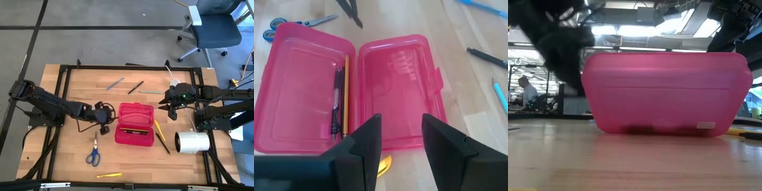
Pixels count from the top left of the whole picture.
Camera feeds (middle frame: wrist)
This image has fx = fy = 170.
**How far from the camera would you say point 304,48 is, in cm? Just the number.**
32.2

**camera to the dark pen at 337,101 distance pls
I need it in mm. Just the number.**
314

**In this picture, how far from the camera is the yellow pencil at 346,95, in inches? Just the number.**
12.5

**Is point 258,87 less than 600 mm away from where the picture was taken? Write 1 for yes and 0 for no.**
1

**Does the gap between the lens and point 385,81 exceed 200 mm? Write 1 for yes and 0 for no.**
1

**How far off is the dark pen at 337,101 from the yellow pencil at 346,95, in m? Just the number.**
0.019

